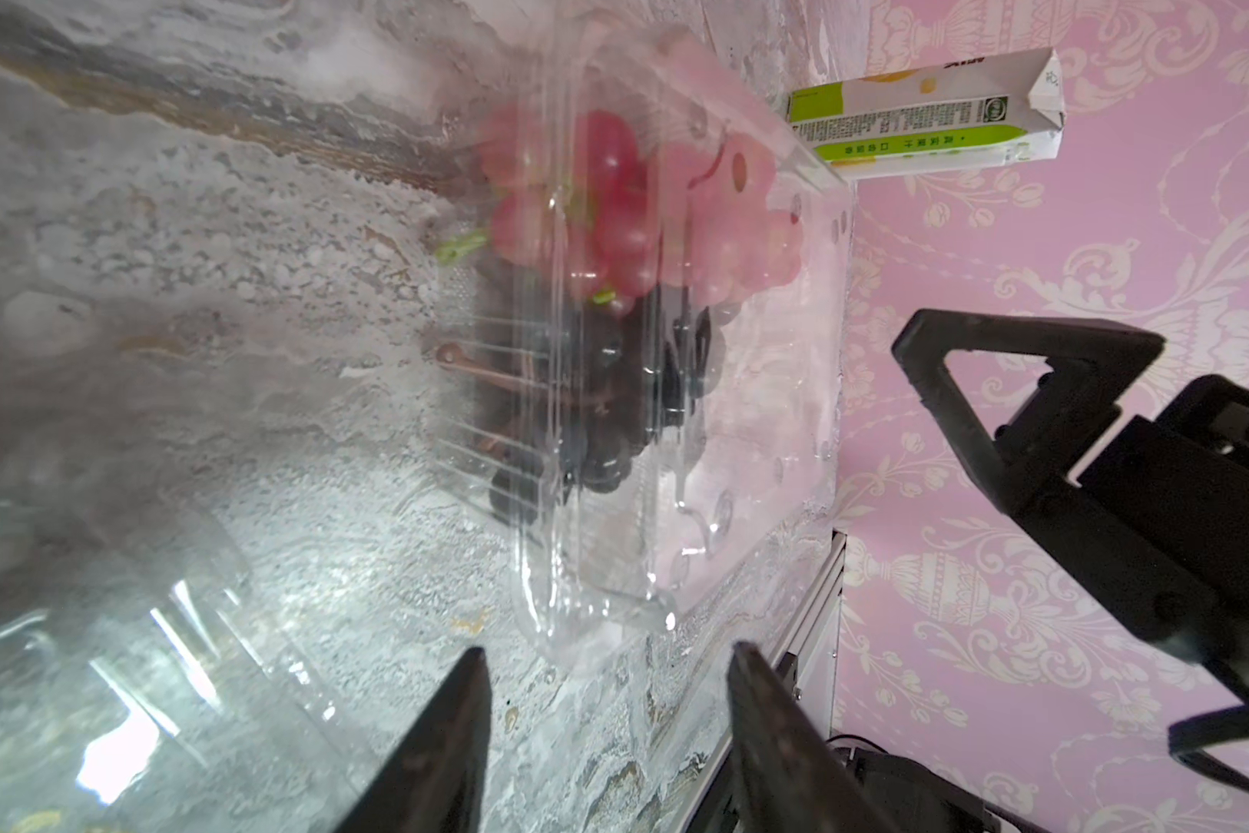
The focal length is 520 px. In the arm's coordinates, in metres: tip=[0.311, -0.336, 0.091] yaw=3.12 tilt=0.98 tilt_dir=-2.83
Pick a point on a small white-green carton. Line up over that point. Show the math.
Small white-green carton: pixel (973, 112)
Going straight down, the gripper lands at: (379, 544)
Gap right in the image ≈ 0.293 m
Gap up in the image ≈ 0.144 m
Image right, in the arm's axes = (cos(yaw), sin(yaw)) = (cos(3.12), sin(3.12)) = (-1.000, 0.022)
Image up, in the arm's axes = (-sin(yaw), cos(yaw)) = (-0.022, -1.000)
Move = gap right × image right + gap up × image up = 0.293 × (-1.000, 0.022) + 0.144 × (-0.022, -1.000) = (-0.296, -0.138) m
New position = tip + move = (0.311, -0.336) + (-0.296, -0.138) = (0.015, -0.474) m
Length of the move = √((-0.296)² + (-0.138)²) = 0.327 m
Lined up before moving (within 0.02 m)? 0.327 ≥ 0.02, so no
